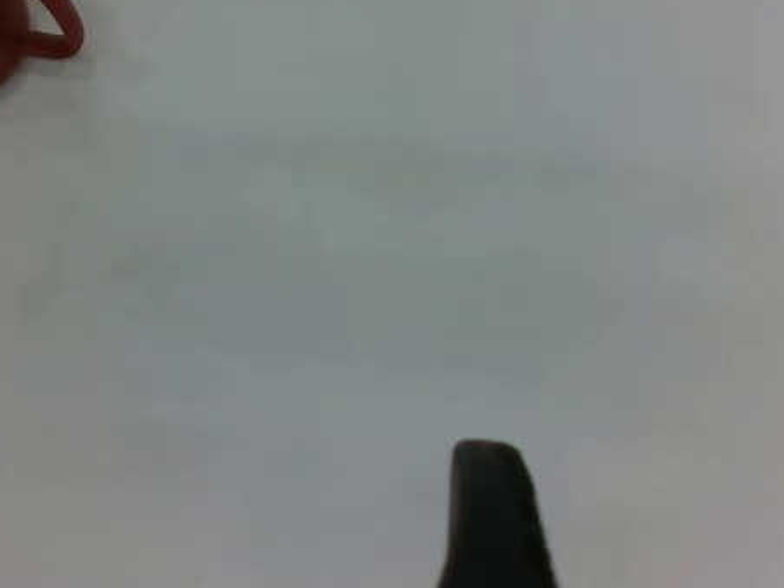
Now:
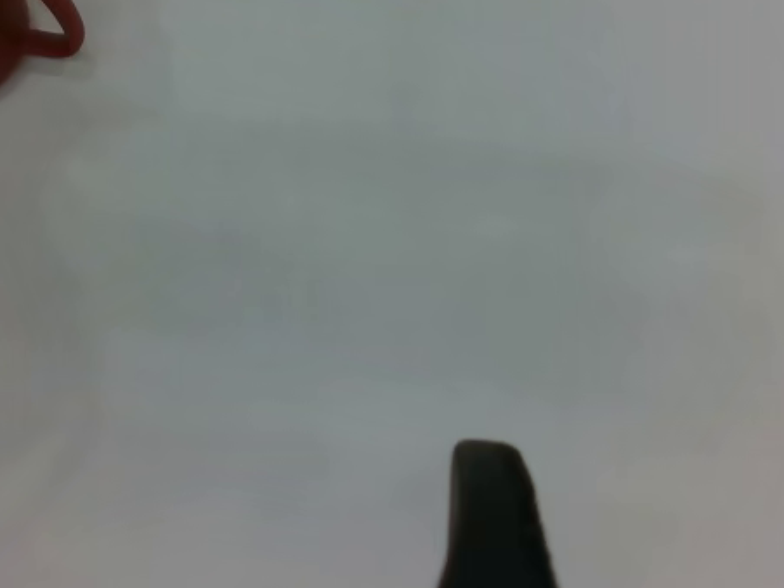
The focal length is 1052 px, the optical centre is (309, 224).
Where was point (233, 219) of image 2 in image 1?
[232, 220]
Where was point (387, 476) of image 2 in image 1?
[386, 477]
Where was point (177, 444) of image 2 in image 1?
[176, 445]
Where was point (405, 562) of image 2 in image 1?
[403, 563]
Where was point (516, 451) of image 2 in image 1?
[515, 451]
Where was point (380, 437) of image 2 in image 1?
[379, 438]
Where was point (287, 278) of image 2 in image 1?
[285, 279]
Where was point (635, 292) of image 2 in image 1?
[634, 293]
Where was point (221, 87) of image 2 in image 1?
[220, 88]
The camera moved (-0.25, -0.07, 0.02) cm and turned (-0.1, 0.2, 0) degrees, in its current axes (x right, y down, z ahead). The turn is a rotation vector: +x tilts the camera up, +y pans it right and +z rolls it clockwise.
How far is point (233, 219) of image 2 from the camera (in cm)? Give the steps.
In image 1: (232, 220)
Lens distortion: small
Corrected for the turn = (232, 220) rotated by (0.1, -0.2, 0) degrees = (228, 218)
Parallax in x = 228 - 233 = -5 px, too small to triangulate
Depth by eye: about 55.3 cm
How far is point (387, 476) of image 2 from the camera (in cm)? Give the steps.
In image 1: (386, 477)
Lens distortion: small
Corrected for the turn = (386, 477) rotated by (0.1, -0.2, 0) degrees = (382, 475)
Parallax in x = 382 - 387 = -5 px, too small to triangulate
Depth by eye: about 48.4 cm
